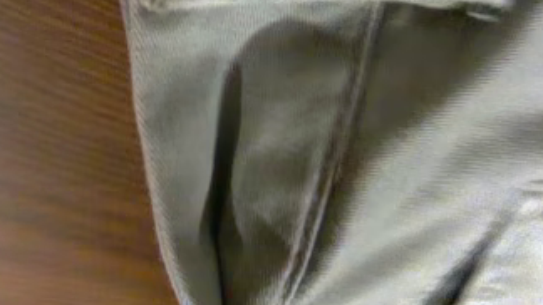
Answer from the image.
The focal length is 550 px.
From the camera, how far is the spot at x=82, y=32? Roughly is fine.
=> About 12 cm.
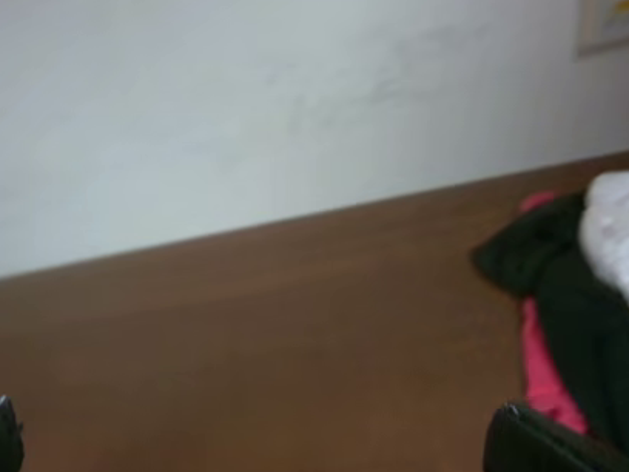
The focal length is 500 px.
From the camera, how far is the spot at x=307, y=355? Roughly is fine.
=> About 45 cm.
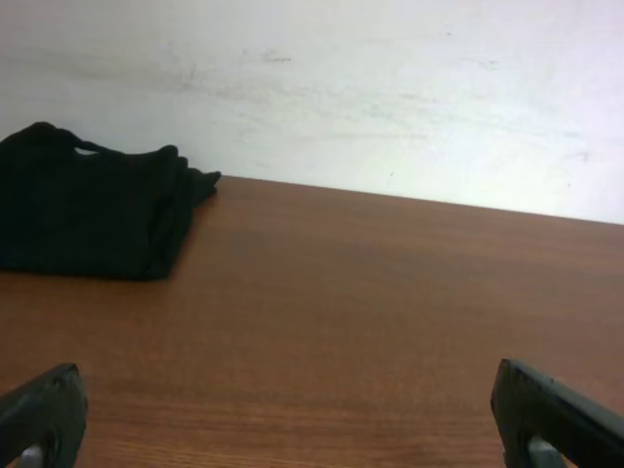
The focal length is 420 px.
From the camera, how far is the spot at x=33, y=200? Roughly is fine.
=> About 43 cm.
